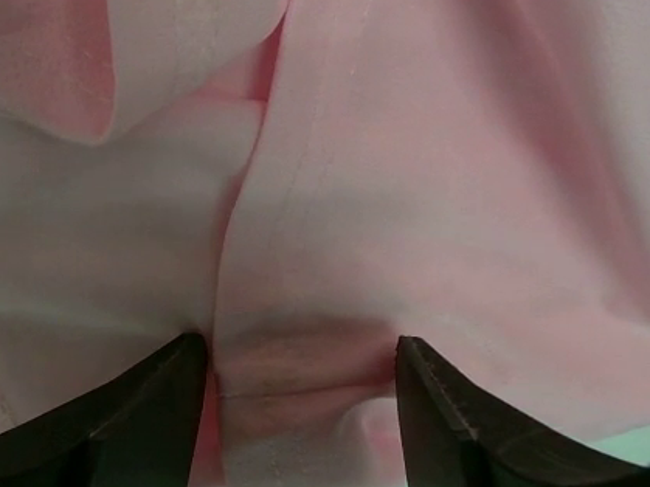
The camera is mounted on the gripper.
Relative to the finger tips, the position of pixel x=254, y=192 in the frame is higher.
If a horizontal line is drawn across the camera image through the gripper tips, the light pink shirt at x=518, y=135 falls above it.
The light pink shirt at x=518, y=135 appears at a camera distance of 141 millimeters.
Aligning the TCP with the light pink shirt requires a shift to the right.
